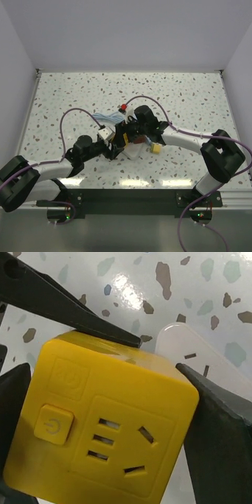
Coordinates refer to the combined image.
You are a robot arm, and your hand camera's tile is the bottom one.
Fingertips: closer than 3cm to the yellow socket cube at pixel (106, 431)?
no
